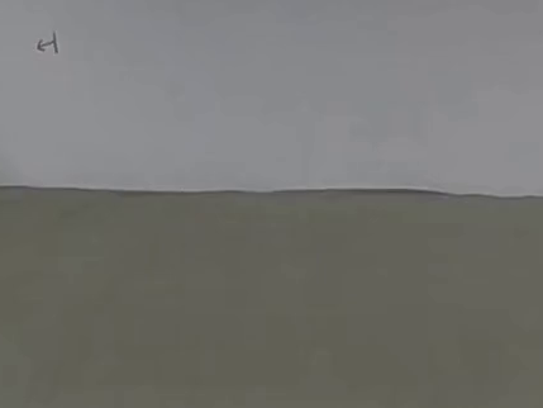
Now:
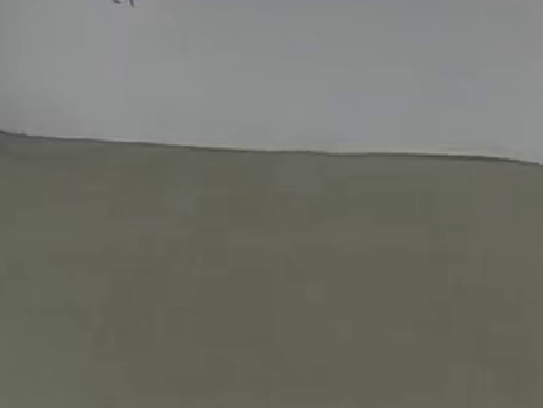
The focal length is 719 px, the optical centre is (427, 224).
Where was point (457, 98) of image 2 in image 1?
[374, 133]
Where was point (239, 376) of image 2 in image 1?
[164, 404]
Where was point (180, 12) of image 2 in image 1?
[102, 57]
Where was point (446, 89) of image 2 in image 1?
[362, 125]
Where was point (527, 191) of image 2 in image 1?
[442, 221]
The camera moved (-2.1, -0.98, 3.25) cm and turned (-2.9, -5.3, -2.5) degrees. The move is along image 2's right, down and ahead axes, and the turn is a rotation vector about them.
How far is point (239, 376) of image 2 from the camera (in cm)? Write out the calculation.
Same point in image 1: (164, 404)
Lens distortion: too large to triangulate
Depth ≈ 54.5 cm
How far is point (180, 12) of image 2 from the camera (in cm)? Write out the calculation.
Same point in image 1: (102, 57)
Lens distortion: too large to triangulate
Depth ≈ 122.1 cm
